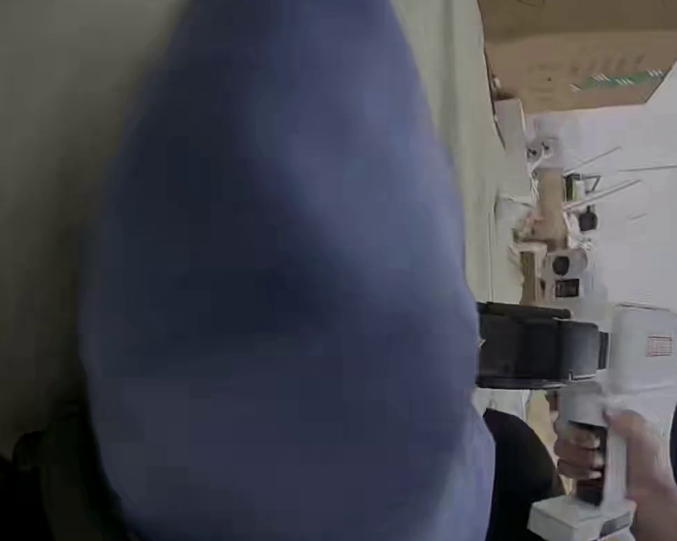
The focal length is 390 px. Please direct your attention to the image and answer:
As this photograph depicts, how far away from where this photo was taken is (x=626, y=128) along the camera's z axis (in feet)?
6.330

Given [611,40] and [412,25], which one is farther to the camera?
[611,40]

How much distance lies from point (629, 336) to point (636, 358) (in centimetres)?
1.8

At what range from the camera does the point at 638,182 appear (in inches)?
80.23

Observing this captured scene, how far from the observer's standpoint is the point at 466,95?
381 millimetres

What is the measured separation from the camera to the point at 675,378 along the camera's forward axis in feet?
0.704

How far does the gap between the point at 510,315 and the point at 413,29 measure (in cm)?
19.1

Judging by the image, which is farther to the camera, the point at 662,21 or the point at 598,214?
the point at 598,214

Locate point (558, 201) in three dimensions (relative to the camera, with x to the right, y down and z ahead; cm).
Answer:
(101.7, -30.8, 160.4)

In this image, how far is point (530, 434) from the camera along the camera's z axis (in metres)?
0.362

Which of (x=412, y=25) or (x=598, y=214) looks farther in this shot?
(x=598, y=214)

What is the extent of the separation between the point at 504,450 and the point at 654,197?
2.684 metres

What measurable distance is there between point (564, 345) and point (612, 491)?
0.155 m

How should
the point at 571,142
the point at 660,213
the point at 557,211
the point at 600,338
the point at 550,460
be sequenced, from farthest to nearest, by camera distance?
the point at 660,213 > the point at 557,211 > the point at 571,142 > the point at 550,460 > the point at 600,338

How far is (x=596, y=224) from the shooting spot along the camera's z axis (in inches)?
88.18

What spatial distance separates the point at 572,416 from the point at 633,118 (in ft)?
8.522

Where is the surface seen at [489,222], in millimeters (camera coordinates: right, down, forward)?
(208, -65, 514)

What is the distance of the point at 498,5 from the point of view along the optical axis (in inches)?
25.13

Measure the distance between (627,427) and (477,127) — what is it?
39.3 cm

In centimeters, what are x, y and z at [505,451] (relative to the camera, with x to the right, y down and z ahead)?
(14.4, 17.8, 32.6)

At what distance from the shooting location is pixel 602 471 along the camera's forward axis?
0.230m

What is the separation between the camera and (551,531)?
23.4cm

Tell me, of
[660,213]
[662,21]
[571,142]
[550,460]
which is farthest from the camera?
[660,213]
